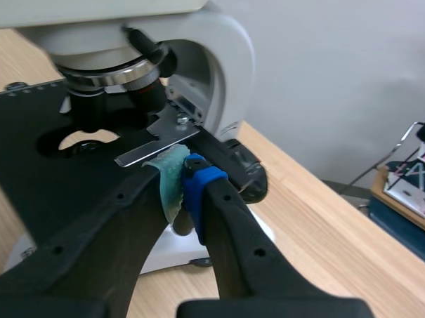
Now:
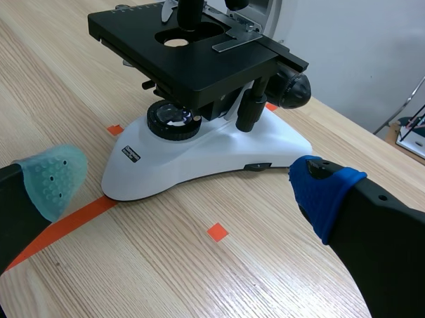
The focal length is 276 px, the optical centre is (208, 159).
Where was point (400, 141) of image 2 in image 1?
[387, 190]
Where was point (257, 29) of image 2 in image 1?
[198, 116]
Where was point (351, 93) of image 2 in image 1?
[340, 132]
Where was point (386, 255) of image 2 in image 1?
on the gripper
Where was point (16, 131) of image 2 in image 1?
out of view
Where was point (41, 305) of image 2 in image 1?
out of view
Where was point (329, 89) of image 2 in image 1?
[318, 126]
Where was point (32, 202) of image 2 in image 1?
on the gripper
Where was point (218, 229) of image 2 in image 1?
out of view
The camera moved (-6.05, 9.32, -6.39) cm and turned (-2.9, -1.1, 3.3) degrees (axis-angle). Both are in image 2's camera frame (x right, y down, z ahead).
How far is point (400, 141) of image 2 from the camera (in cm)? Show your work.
Match in image 1: (387, 190)
Lens distortion: small
Corrected for the turn = (387, 190) rotated by (2.9, 1.1, -3.3) degrees = (395, 166)
Disparity in y = 166 − 141 = 25 px
Pixels from centre = 166 − 159 = 7 px
Depth = (focal length × move down − pixels from centre × move ahead) / disparity = (276 × 9.32 − 7 × (-6.39)) / 25 = (2572.32 − (-44.73)) / 25 = 2617.05 / 25 = 104.7 cm
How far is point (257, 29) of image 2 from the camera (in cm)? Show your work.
Match in image 1: (198, 116)
Lens distortion: small
Corrected for the turn = (198, 116) rotated by (2.9, 1.1, -3.3) degrees = (200, 102)
Disparity in y = 102 − 29 = 73 px
Pixels from centre = 102 − 159 = -57 px
Depth = (focal length × move down − pixels from centre × move ahead) / disparity = (276 × 9.32 − (-57) × (-6.39)) / 73 = (2572.32 − 364.23) / 73 = 2208.09 / 73 = 30.2 cm
